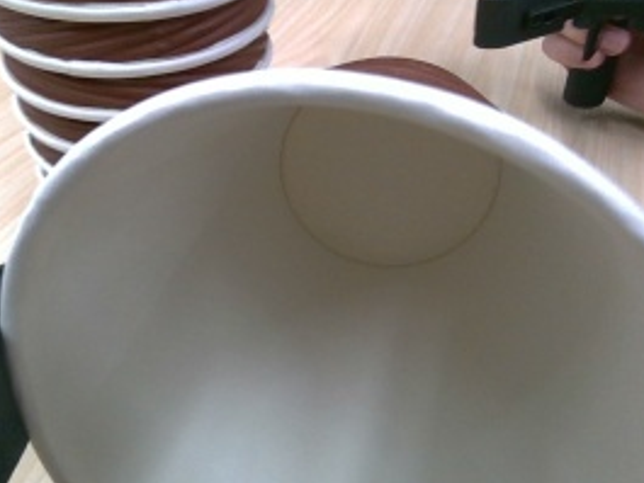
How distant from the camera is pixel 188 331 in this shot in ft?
0.270

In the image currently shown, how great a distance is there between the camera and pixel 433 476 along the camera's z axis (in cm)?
8.3

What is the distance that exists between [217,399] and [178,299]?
0.018m

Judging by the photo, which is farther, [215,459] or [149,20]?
[149,20]

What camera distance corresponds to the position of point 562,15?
23.7 centimetres

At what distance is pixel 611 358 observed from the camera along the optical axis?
0.214 feet

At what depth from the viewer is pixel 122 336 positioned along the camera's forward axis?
0.237 ft

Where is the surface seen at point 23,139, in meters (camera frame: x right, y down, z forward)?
(-0.174, -0.059, 0.288)

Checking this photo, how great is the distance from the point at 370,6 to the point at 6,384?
472 mm

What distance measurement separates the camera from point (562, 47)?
0.307 meters

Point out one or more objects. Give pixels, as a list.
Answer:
- held cup [380,345]

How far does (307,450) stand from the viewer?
87 mm

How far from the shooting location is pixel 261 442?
0.282 feet

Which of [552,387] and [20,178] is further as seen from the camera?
[20,178]

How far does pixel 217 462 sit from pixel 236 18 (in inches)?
4.57

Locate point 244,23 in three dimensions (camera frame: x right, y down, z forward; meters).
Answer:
(-0.022, -0.062, 0.148)

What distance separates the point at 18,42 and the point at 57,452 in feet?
0.375

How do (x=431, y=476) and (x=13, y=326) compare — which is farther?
(x=431, y=476)
